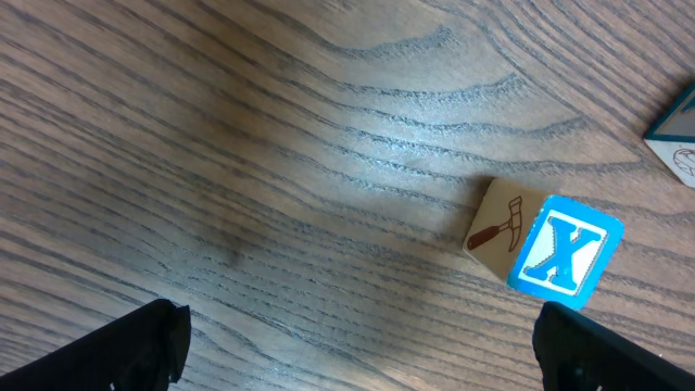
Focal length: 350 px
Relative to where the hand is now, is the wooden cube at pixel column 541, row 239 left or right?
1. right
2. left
1
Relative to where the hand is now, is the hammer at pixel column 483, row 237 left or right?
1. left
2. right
2
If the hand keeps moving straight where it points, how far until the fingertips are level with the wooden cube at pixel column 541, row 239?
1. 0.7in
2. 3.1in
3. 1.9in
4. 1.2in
1
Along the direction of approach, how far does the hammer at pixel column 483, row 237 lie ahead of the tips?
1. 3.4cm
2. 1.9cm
1
